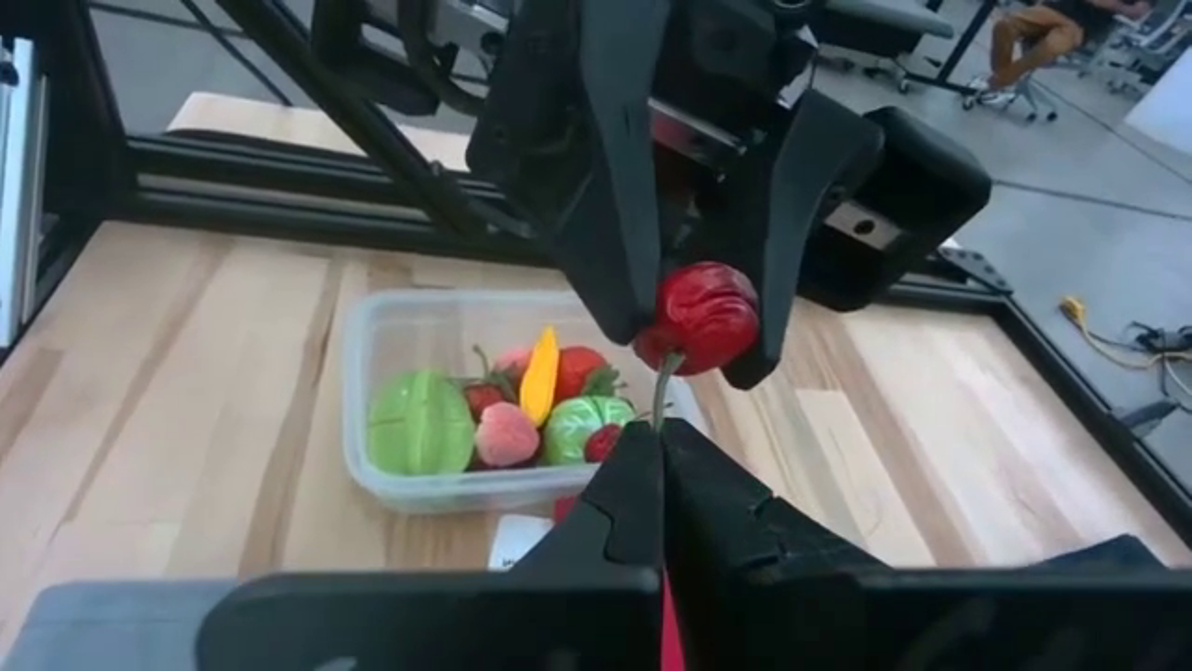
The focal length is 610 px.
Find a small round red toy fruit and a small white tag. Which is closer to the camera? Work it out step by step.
Small round red toy fruit: at (704, 327), depth ≈ 11.4 cm
Small white tag: at (524, 530), depth ≈ 29.9 cm
Compare the depths: 11.4 < 29.9
Closer to the camera: small round red toy fruit
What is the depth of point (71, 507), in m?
0.253
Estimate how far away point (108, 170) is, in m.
0.353
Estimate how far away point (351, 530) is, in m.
0.278
